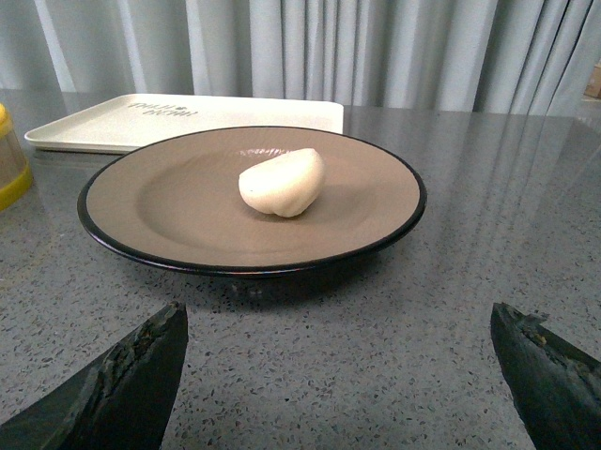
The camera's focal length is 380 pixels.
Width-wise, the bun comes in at 54mm.
